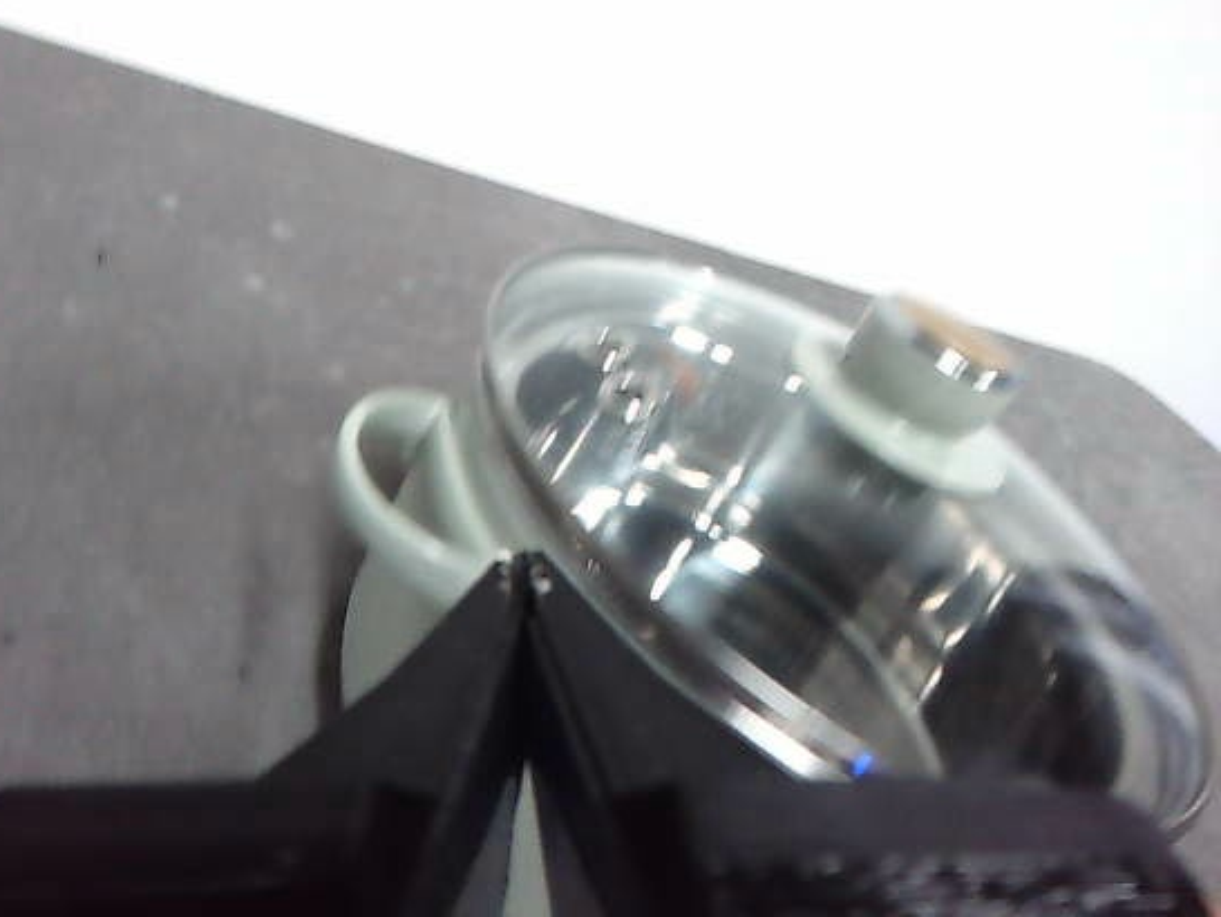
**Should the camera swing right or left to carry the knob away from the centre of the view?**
left

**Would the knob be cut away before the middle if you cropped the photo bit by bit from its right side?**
yes

